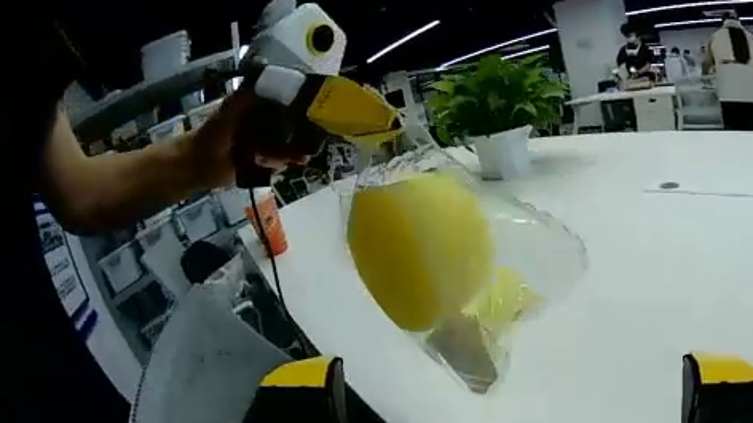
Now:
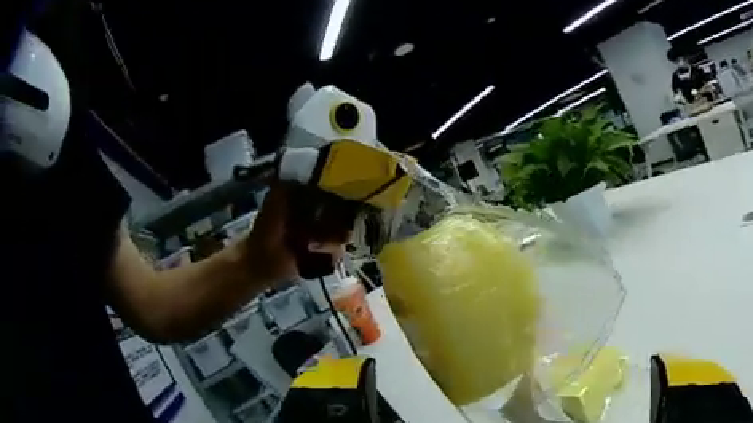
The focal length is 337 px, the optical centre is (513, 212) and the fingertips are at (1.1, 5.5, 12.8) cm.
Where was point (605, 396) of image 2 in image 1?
[510, 323]
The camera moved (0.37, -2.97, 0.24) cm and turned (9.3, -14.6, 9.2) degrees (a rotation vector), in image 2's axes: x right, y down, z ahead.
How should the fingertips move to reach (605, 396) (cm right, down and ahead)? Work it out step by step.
Same point in image 1: (510, 323)
Lens distortion: too large to triangulate
Estimated depth ≈ 29.6 cm
Right of the camera ≈ 9.3 cm
Down from the camera ≈ 18.7 cm
From the fingertips = (right, down, depth) - fingertips = (9.3, 18.7, 29.6) - (1.1, 5.5, 12.8) = (8.2, 13.2, 16.8) cm
Is that point where the fingertips would close? no
